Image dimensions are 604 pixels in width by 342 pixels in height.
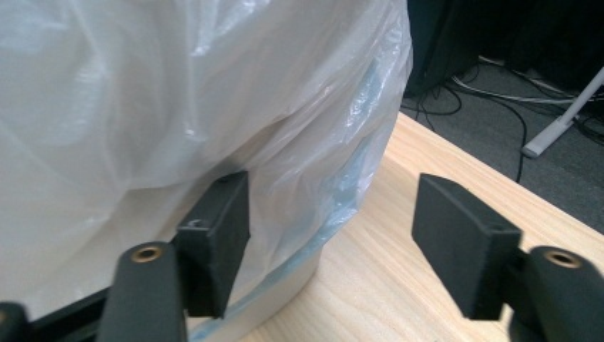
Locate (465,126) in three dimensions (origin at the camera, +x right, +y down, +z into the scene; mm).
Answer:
(815, -223, 1537)

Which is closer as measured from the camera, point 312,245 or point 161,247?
point 161,247

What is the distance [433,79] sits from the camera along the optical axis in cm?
159.2

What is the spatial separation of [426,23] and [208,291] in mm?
1541

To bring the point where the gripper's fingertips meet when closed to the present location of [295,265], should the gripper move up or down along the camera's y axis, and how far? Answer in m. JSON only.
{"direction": "down", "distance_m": 0.039}

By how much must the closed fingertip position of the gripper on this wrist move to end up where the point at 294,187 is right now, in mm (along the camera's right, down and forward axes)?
(-12, 0, 5)

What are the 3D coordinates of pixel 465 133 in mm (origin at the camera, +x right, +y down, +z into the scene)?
(793, -183, 1496)

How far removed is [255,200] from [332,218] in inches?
2.54

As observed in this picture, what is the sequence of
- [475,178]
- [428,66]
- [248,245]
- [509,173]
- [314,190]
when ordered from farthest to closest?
[428,66] > [509,173] > [475,178] > [314,190] > [248,245]

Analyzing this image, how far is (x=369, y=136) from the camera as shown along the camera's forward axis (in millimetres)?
139

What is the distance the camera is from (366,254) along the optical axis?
27.3cm

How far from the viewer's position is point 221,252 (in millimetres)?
68

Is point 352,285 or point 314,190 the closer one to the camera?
point 314,190

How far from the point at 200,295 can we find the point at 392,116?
0.364 ft

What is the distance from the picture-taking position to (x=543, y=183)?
130.0cm

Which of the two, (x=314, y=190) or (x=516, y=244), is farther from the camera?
(x=314, y=190)

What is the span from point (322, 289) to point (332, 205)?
126 mm

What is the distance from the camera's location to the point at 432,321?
23.7cm

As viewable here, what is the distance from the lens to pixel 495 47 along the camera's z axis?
6.347 ft

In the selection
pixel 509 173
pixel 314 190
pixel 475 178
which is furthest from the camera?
pixel 509 173

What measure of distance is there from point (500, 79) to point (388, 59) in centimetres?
216.9

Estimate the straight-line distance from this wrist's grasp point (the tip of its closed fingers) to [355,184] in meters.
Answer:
0.042

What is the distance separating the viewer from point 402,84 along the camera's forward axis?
0.449 feet

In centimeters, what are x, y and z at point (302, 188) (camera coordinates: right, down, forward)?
(0.0, 0.7, 12.3)

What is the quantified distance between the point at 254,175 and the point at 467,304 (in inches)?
2.49

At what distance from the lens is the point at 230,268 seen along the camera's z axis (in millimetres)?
74

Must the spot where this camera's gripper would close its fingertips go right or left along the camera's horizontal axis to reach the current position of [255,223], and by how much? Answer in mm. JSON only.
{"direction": "left", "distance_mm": 24}
